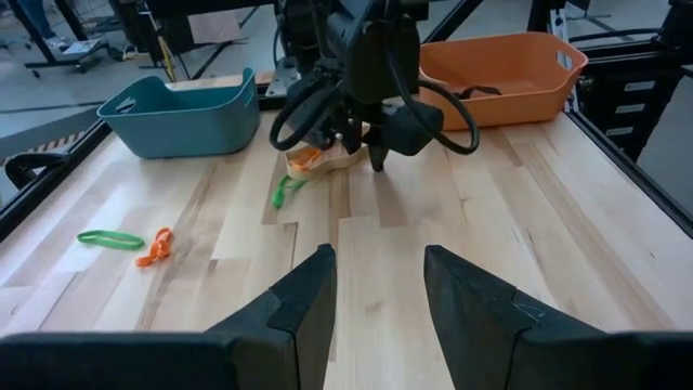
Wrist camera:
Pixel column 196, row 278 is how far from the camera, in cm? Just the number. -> 33.9
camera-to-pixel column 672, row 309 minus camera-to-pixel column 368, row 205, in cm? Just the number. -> -12.7
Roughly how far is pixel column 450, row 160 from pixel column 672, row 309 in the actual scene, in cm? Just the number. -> 24.6
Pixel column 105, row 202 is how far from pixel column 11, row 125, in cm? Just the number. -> 341.4
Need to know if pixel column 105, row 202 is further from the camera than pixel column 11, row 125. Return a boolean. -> False
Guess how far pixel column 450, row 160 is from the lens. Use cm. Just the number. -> 43.5
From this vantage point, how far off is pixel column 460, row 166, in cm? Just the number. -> 42.5
